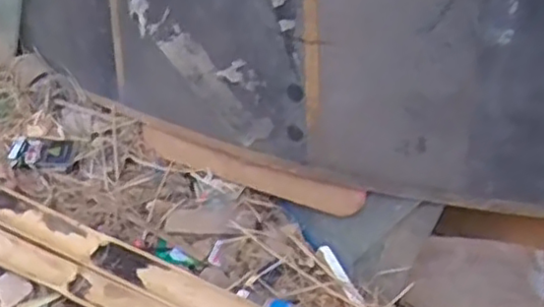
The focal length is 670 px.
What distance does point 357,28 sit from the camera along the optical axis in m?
0.843

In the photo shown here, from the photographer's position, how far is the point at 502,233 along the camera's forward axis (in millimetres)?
950

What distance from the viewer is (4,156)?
1.155m

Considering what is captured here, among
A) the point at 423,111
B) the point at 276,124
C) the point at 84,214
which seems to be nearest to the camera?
the point at 423,111

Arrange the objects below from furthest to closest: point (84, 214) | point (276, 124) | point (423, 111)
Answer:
point (84, 214), point (276, 124), point (423, 111)

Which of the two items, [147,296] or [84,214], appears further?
[84,214]

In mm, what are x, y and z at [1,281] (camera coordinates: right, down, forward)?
(-405, 192, 991)

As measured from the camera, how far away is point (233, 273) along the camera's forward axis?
1014 mm

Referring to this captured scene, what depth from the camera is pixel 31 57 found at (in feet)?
4.407

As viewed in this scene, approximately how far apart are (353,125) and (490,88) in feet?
0.634

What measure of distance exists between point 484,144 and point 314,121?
0.750 ft

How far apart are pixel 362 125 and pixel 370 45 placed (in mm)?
114

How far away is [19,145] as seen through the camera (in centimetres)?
117.1

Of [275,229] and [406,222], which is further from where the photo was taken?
[275,229]

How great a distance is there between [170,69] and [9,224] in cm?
35.2

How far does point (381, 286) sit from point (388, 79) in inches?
11.87

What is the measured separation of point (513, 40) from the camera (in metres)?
0.751

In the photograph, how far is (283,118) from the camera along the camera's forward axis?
96.5 cm

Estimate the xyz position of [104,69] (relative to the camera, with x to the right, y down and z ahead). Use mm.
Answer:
(-312, -156, 1250)

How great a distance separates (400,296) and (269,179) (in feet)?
0.874

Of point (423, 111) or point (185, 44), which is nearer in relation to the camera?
point (423, 111)

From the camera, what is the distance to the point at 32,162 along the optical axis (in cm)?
115.0

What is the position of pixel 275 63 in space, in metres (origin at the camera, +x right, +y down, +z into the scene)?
(0.005, -0.125, 0.942)
